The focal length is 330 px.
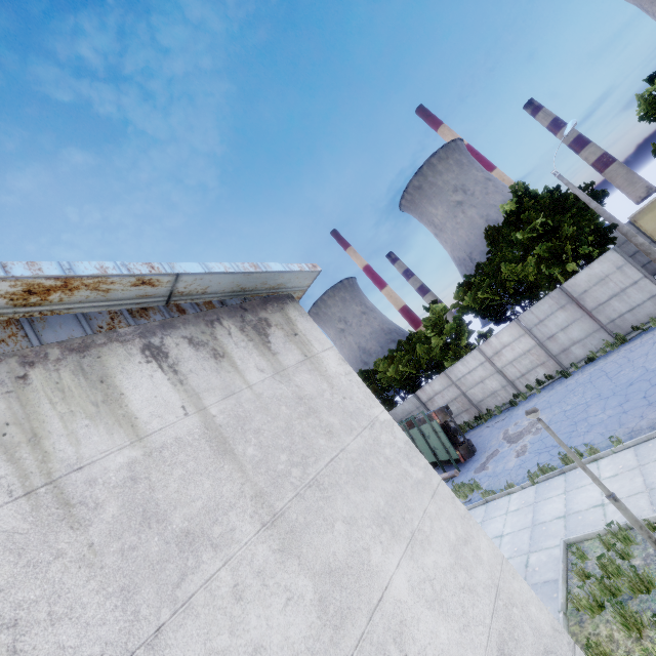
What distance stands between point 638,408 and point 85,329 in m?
14.6

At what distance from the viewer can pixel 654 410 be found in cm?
990

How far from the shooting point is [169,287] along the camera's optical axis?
4.14m

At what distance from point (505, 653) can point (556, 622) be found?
1355 mm

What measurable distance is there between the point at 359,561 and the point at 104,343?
145 inches

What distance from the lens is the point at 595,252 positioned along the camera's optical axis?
58.6 feet

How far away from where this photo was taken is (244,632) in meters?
2.70

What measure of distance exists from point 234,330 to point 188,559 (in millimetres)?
2755

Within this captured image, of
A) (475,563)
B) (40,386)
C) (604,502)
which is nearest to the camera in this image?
(40,386)

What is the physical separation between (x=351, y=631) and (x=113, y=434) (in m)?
2.94

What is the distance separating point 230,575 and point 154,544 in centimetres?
71

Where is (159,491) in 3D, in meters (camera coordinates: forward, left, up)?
(3.00, 1.54, -1.49)

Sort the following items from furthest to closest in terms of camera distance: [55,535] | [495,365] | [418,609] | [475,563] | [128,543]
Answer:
[495,365]
[475,563]
[418,609]
[128,543]
[55,535]

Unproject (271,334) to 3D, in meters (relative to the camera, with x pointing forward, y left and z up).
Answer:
(5.13, 0.89, -0.10)

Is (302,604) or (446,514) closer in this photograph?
(302,604)

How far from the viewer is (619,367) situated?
45.6 ft

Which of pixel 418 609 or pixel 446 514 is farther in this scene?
pixel 446 514

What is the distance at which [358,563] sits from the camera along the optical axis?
11.8ft

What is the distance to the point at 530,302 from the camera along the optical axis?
22000mm

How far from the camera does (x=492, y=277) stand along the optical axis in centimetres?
2238

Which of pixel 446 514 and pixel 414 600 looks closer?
pixel 414 600

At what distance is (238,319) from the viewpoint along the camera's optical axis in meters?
4.95

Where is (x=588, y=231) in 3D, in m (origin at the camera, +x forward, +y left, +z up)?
(18.62, -14.81, 5.50)
